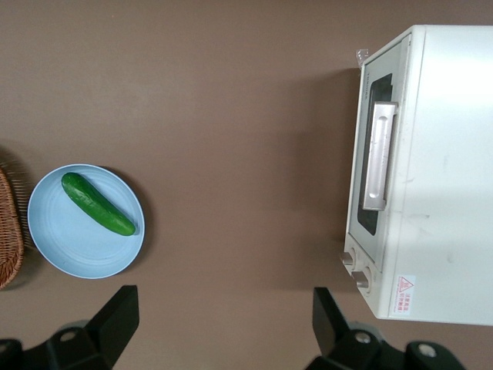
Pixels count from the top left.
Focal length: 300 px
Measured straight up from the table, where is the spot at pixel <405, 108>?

Around 20.9cm

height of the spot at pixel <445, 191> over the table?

Around 21.2cm

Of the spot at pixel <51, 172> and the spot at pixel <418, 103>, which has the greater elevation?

The spot at pixel <418, 103>

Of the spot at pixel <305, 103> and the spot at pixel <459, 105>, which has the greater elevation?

The spot at pixel <459, 105>

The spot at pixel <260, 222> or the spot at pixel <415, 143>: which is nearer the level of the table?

The spot at pixel <260, 222>

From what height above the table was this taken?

Around 55.9cm

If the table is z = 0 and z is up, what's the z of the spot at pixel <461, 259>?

Around 21.2cm

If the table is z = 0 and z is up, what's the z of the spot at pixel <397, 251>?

Around 21.0cm

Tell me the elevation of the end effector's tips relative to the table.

Around 41.5cm

